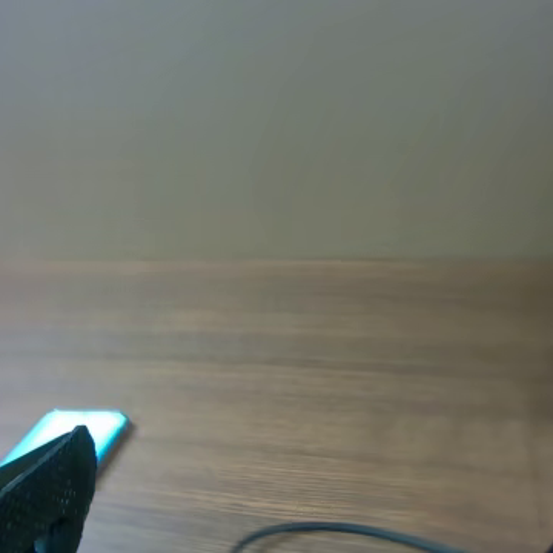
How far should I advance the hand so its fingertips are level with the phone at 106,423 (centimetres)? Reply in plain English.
The approach depth from the fingertips to the phone at 106,423 is about 22.2 centimetres.
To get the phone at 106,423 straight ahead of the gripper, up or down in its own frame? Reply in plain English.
For pointing at the phone at 106,423, the required vertical shift in the gripper's own frame is down.
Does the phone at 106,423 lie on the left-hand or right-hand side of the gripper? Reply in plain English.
Relative to the gripper, the phone at 106,423 is on the left.
